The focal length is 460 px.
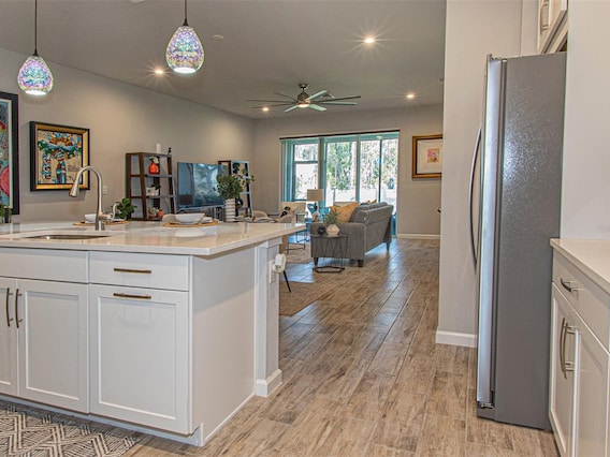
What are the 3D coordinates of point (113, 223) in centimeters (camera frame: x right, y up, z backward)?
(-137, 3, -323)

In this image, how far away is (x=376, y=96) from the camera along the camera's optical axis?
8.52 metres

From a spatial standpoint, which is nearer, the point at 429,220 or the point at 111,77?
the point at 111,77

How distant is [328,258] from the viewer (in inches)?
267

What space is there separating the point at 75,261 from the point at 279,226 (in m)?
1.14

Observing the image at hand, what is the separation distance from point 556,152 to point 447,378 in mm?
1437

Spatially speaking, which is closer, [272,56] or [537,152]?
[537,152]

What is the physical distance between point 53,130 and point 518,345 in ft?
19.4

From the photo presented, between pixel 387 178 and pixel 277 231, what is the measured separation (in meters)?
8.29

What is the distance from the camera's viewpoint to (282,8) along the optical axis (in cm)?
421

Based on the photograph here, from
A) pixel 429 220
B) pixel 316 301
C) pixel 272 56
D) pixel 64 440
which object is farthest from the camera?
pixel 429 220

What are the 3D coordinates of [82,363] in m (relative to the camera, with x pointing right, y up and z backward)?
(-1.03, -0.62, -2.07)

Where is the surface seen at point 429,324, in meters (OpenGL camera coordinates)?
(1.04, -0.81, -3.87)

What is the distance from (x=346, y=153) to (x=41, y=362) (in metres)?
9.26

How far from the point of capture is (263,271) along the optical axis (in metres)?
2.48

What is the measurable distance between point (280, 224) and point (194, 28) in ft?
9.54

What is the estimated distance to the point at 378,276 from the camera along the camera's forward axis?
19.5 ft

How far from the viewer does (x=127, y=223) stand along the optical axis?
329 cm

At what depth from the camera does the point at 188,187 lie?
853 centimetres

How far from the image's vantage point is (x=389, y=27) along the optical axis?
4.80 m

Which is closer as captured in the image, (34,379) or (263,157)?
(34,379)

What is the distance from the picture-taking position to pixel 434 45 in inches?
214

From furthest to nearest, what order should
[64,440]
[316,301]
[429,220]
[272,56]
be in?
[429,220], [272,56], [316,301], [64,440]
